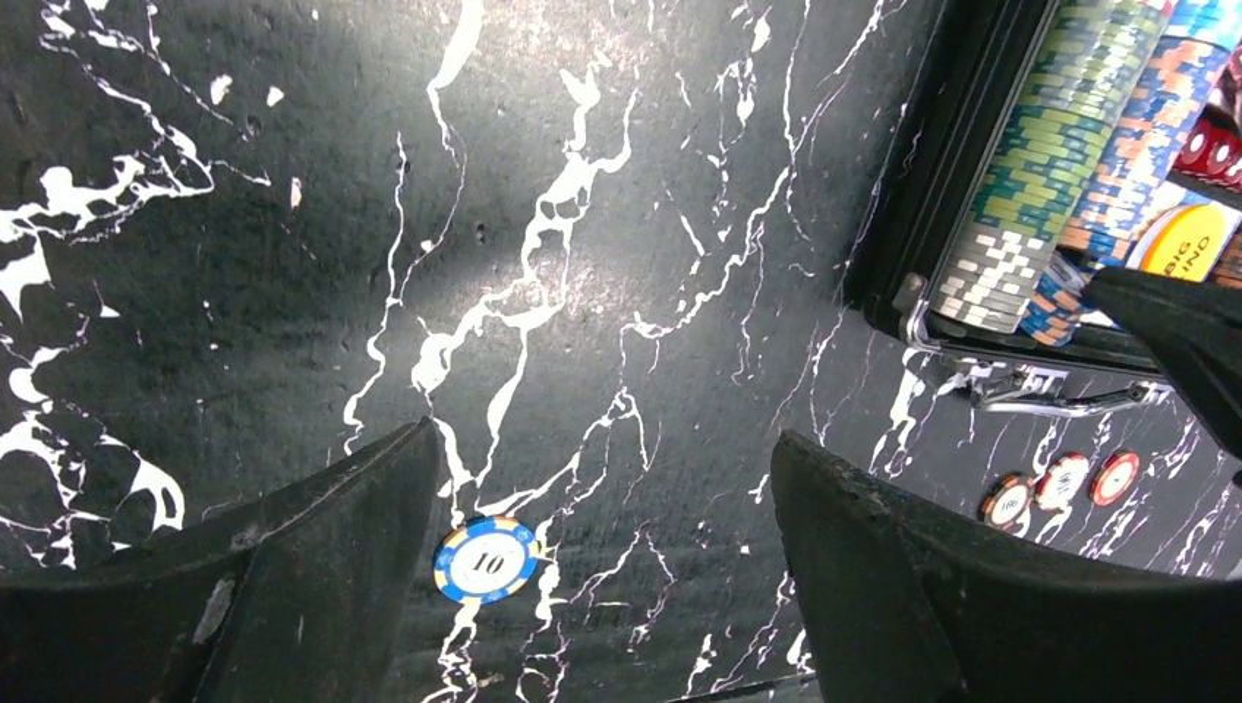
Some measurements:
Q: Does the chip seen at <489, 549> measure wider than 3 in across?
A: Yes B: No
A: B
